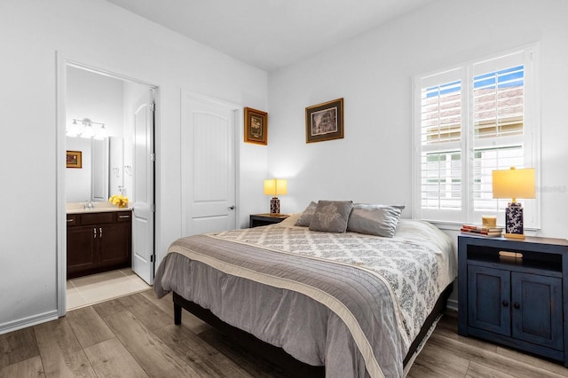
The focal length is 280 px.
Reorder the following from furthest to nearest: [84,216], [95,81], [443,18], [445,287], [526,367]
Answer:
[95,81] > [84,216] > [443,18] > [445,287] > [526,367]

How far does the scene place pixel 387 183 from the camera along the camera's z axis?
3.09m

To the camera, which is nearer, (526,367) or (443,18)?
(526,367)

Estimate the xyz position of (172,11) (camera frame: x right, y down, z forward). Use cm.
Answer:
(-116, -185, 294)

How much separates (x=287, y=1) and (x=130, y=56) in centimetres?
171

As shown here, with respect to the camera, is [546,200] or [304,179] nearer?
[546,200]

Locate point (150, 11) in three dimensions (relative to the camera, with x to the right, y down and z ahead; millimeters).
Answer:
(-1389, -1851, 2926)

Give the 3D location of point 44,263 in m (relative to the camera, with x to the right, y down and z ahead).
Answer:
(-2.06, 0.65, 2.42)

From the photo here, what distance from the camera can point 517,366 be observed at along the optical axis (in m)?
1.77

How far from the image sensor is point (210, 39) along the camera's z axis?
3.48 meters

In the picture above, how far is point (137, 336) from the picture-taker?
2143 mm

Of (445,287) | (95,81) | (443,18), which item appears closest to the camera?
(445,287)

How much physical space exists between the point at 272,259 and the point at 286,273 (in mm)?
212

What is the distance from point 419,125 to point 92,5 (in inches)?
134

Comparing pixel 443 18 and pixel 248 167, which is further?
pixel 248 167

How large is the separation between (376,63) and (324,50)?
812 mm

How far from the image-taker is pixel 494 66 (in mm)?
2439

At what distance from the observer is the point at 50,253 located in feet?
8.04

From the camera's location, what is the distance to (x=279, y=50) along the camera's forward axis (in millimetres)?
3717

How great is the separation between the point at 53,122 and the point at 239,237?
1.92 m

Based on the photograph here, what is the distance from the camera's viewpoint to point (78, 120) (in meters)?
4.14

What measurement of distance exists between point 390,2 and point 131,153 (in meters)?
3.79

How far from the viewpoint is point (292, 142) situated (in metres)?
4.08
